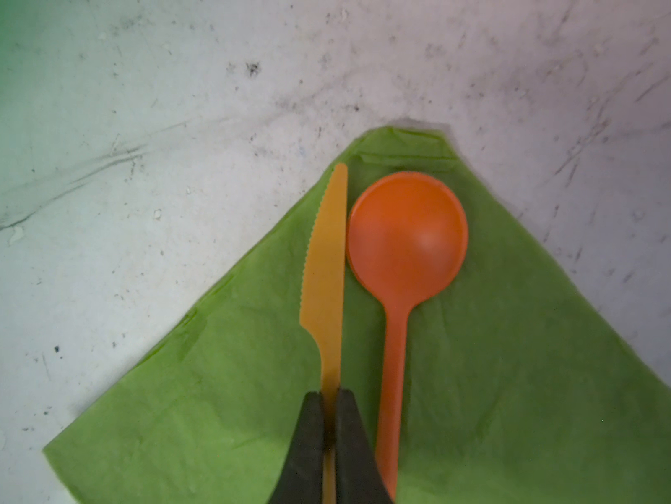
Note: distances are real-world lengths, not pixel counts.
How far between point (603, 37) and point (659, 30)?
0.058 ft

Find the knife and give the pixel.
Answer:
(326,271)

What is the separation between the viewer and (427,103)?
111 mm

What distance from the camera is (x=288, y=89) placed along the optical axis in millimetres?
116

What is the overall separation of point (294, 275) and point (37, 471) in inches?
6.04

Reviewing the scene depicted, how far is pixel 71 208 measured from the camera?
128 mm

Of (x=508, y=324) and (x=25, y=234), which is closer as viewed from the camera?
(x=508, y=324)

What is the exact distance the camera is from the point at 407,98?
111 mm

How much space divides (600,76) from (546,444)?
125 millimetres

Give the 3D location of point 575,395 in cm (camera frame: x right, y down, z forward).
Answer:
(8.3, 4.6, 10.2)

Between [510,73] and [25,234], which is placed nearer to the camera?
[510,73]

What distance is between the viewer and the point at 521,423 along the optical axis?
10.4 cm

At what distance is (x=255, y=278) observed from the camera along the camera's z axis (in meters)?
0.114

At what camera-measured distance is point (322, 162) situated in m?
0.115

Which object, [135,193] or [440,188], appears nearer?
[440,188]

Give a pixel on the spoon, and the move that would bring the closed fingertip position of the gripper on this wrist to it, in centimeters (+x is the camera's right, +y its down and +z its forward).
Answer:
(406, 235), offset (2.9, -5.3, 0.4)

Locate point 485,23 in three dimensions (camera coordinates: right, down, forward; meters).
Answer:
(0.058, -0.082, 0.108)

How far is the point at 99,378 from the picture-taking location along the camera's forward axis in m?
0.128

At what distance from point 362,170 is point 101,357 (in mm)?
140

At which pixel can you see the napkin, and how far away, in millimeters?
(539, 371), 103 millimeters
